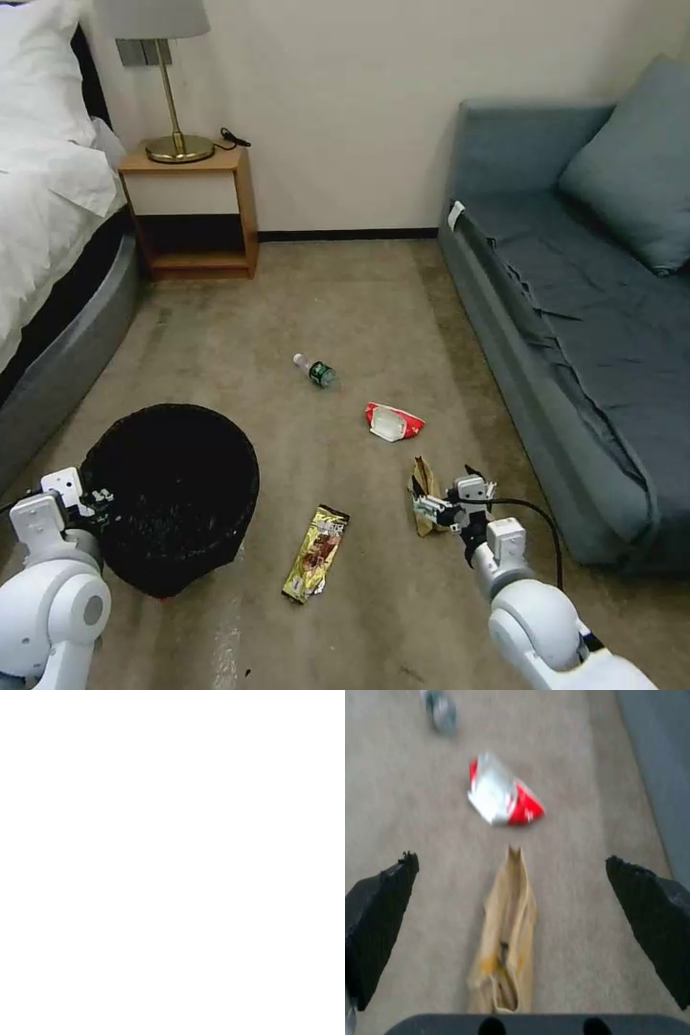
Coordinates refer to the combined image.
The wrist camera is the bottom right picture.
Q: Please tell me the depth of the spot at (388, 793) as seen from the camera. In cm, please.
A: 41.4 cm
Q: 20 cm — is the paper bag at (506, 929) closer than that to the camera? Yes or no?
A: No
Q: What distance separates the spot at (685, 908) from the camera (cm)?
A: 8.4 cm
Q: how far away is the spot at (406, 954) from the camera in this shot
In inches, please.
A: 11.1 in
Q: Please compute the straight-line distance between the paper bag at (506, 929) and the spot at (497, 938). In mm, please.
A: 18 mm
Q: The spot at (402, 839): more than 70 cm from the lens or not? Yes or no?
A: No
